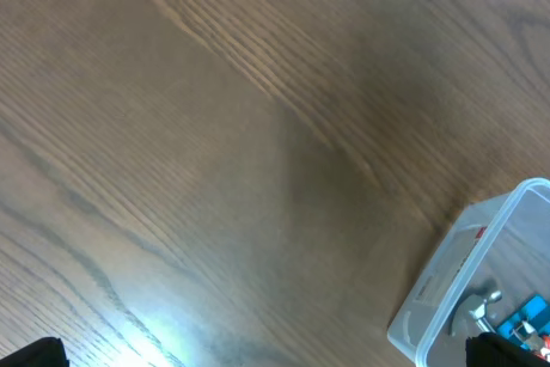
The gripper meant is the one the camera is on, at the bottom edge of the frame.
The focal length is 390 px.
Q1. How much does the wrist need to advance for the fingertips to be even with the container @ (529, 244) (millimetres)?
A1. 278

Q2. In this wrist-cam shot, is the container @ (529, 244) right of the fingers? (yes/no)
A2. yes

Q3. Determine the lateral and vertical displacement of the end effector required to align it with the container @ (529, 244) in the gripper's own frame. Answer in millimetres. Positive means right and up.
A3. [260, -132]

